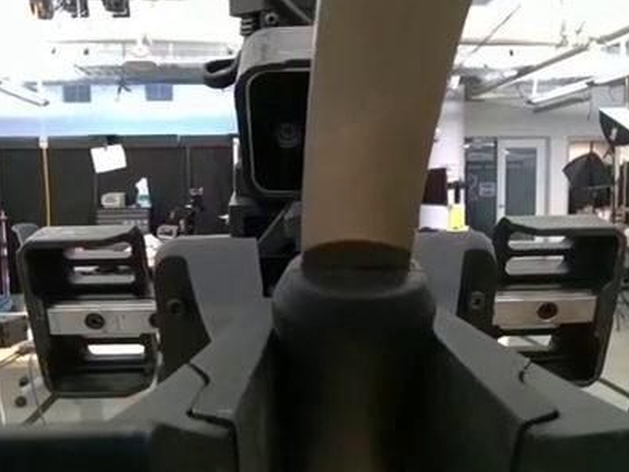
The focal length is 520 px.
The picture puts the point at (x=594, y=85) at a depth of 17 feet.
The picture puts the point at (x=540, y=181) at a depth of 17 feet.
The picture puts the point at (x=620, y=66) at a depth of 16 feet.
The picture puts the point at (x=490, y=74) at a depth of 17 feet.
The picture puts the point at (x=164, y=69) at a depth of 16 feet.
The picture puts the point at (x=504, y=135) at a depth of 17 feet.
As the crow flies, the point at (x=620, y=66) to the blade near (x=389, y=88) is 19 feet.
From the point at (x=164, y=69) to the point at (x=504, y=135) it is 11 feet.
